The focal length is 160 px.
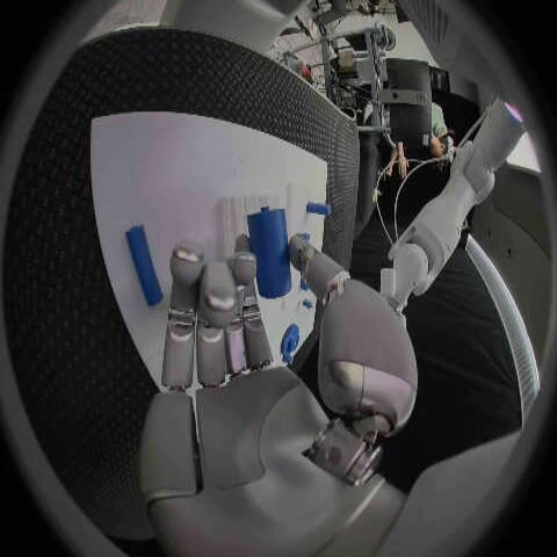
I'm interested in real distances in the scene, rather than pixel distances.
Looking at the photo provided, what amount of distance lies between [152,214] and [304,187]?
0.756 ft

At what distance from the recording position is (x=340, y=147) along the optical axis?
14.07 inches

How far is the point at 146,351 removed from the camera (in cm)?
11.2

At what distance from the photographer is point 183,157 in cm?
10.6

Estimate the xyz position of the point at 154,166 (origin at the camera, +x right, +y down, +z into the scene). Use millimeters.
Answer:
(-96, -71, 89)

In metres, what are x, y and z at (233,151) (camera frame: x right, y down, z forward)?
(-0.044, -0.107, 0.141)

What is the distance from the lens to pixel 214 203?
0.141 meters

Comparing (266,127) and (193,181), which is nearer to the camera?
(193,181)

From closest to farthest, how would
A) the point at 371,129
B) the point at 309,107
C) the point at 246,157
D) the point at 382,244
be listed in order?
the point at 246,157 → the point at 309,107 → the point at 371,129 → the point at 382,244

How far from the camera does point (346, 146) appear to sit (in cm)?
39.1

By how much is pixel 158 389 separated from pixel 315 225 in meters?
0.338

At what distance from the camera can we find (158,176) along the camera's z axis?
94 mm

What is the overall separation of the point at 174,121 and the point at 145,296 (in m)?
0.120

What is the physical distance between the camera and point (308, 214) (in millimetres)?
276

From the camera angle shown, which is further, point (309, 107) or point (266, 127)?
point (309, 107)

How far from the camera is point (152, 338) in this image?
116 millimetres

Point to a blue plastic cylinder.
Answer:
(268, 250)

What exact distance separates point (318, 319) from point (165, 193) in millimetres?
481
